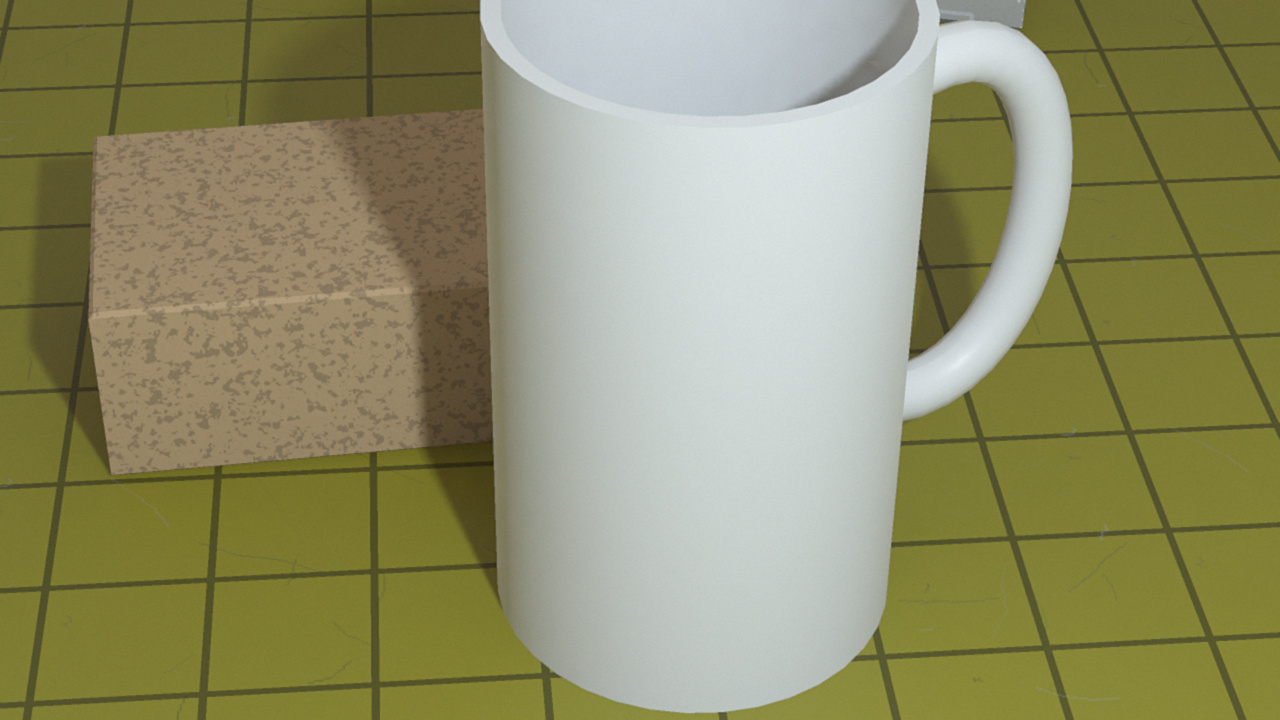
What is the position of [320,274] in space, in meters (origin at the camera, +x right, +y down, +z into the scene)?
(-0.057, -0.015, 0.449)

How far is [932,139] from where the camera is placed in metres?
0.557

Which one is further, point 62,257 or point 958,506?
point 62,257

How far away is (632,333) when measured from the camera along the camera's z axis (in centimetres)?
37.0

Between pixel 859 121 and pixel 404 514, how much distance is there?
5.40 inches

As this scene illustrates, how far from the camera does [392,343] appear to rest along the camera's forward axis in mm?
452

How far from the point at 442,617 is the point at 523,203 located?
9.2cm

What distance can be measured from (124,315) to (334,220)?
45mm

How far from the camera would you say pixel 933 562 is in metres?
0.444

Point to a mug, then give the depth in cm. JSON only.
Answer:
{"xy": [727, 321], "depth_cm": 36.7}

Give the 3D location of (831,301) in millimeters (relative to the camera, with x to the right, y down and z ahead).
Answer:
(28, -9, 371)

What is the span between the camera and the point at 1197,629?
1.415 ft

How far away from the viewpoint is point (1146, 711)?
415mm

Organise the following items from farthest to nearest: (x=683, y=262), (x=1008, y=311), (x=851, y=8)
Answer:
(x=1008, y=311)
(x=851, y=8)
(x=683, y=262)

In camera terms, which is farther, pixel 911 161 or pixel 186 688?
pixel 186 688

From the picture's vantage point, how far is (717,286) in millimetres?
363

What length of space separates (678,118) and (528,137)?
0.99 inches

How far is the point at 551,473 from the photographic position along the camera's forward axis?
1.298 feet
